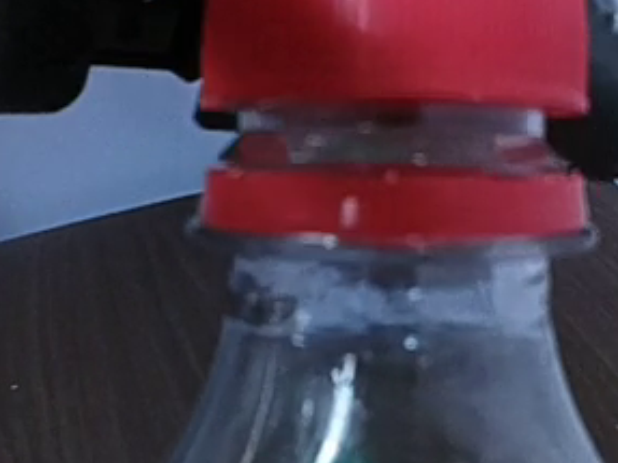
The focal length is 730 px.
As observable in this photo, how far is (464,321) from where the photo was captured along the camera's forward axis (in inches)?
2.42

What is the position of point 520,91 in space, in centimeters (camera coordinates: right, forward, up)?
(1.7, 5.6, 1.1)

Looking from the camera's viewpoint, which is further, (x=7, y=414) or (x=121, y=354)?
(x=121, y=354)

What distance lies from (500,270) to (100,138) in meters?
0.672

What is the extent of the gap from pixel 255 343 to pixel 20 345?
52.5cm

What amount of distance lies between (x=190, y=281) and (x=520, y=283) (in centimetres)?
54.5

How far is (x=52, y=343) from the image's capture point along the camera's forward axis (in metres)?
0.538

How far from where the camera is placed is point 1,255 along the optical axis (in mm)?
641

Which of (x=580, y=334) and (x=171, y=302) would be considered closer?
(x=580, y=334)

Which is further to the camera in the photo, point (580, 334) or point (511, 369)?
point (580, 334)

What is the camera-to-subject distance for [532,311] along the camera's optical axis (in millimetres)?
65

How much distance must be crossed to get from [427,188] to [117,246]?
61.2 cm

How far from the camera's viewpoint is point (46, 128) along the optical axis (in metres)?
0.667

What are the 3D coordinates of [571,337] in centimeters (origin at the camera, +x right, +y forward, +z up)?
(20.0, 52.7, -7.8)

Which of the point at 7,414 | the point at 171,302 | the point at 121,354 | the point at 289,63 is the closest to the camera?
the point at 289,63

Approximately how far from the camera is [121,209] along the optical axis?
28.66 inches

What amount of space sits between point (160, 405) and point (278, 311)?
443mm

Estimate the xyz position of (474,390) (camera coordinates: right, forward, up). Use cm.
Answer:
(1.4, 6.1, -1.4)

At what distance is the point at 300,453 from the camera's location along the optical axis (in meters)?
0.061

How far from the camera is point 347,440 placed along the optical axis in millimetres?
60

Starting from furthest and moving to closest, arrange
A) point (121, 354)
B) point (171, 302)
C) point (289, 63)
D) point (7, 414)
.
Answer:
1. point (171, 302)
2. point (121, 354)
3. point (7, 414)
4. point (289, 63)

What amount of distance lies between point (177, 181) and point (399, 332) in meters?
0.693

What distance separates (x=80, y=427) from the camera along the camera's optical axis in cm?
46.6
